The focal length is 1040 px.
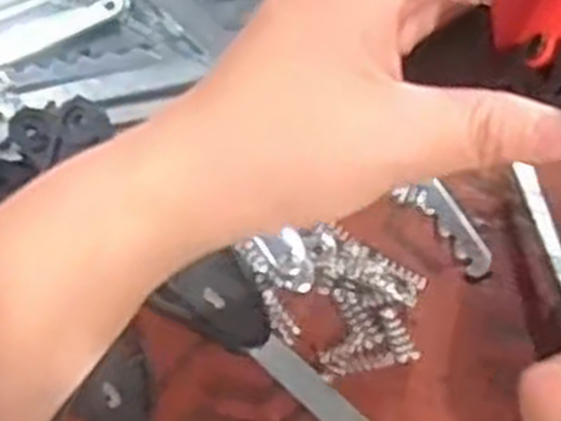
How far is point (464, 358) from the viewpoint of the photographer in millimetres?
395

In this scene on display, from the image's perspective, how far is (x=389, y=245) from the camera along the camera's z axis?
41.2 cm

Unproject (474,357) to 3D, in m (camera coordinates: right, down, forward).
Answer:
(0.074, 0.056, 0.395)

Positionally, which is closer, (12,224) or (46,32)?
(12,224)

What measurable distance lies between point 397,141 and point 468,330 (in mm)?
137

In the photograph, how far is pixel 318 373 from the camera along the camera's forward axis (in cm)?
39.4

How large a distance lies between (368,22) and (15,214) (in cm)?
11.1

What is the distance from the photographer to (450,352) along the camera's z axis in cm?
39.7

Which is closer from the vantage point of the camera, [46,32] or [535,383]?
[535,383]

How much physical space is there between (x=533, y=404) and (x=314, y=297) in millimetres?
94

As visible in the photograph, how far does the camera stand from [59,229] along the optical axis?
0.925 feet

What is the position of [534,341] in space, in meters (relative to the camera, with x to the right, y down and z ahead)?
(0.097, 0.050, 0.400)

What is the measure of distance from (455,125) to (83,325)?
0.118 metres

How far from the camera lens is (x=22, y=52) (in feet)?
1.418

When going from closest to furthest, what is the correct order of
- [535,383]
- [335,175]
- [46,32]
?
[335,175], [535,383], [46,32]

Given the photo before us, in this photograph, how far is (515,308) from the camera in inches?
15.86

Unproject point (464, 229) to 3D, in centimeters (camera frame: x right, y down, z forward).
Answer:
(7.2, 0.8, 41.1)

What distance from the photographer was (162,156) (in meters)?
0.282

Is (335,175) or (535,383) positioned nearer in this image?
(335,175)

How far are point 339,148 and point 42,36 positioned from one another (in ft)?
0.647

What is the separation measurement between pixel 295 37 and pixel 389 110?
32mm

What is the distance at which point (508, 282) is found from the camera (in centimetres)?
40.6

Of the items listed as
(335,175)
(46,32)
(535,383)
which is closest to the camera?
(335,175)
